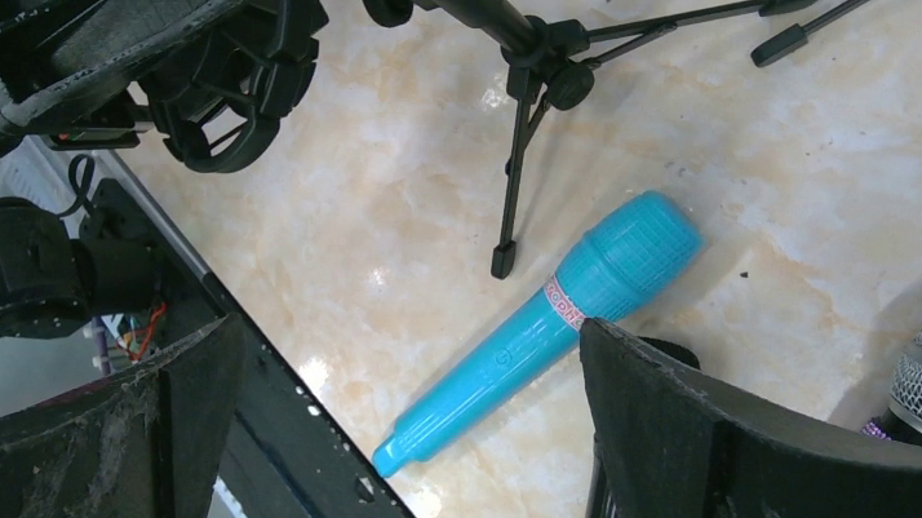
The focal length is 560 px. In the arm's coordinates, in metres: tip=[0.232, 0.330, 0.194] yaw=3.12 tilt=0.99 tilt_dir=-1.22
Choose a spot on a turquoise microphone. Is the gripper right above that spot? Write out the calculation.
Turquoise microphone: at (633, 253)
Spot straight below the gripper: (555, 298)
Error right in the image: about 0.038 m
Error up in the image: about 0.022 m
Image right, in the arm's axes = (cos(yaw), sin(yaw)) = (cos(3.12), sin(3.12)) = (-1.000, 0.022)
Image up, in the arm's axes = (-sin(yaw), cos(yaw)) = (-0.022, -1.000)
Move = error right * image right + error up * image up = 0.038 * (-1.000, 0.022) + 0.022 * (-0.022, -1.000) = (-0.038, -0.021) m
Goal = tip + move = (0.232, 0.330) + (-0.038, -0.021) = (0.194, 0.309) m
Length of the move = sqrt((-0.038)^2 + (-0.021)^2) = 0.043 m
Lined up (within 0.02 m)? 0.043 >= 0.02, so no
